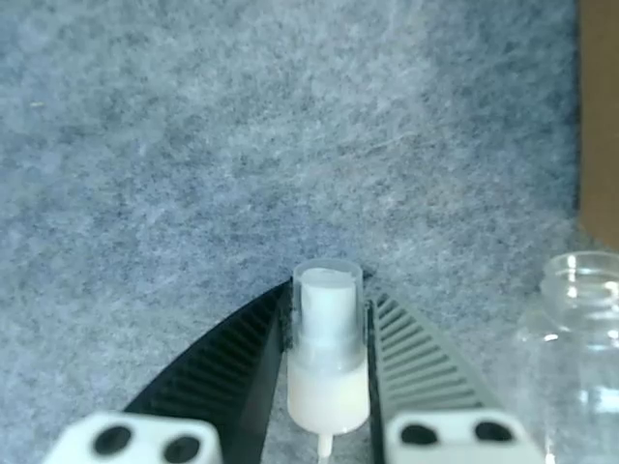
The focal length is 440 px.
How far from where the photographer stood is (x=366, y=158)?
0.107 metres

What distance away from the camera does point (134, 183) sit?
0.370 feet

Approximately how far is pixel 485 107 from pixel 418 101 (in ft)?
0.050

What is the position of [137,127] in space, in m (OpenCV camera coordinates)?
(-0.042, -0.026, 0.108)

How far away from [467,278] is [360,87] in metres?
0.057

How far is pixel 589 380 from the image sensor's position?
0.410ft

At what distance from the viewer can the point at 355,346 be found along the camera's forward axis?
0.116 m

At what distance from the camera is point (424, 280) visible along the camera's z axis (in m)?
0.118

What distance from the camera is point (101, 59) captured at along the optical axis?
0.103 meters

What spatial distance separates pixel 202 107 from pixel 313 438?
104mm

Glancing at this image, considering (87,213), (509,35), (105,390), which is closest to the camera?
(509,35)

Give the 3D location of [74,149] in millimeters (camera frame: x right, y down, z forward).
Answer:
(-59, -21, 111)

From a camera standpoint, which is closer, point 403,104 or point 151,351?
point 403,104

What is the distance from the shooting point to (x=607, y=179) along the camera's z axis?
0.091m

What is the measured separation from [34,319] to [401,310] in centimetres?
10.6

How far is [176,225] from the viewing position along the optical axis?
0.116 metres

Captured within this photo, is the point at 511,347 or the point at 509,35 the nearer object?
the point at 509,35

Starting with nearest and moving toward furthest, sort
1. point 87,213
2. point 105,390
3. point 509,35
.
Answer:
point 509,35
point 87,213
point 105,390

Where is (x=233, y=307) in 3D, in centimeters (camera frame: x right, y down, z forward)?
(-2.1, 2.2, 12.4)

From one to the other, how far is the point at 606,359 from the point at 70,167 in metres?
0.154

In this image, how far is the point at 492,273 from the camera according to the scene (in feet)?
0.380

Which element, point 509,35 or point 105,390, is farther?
point 105,390

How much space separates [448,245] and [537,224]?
0.072 feet
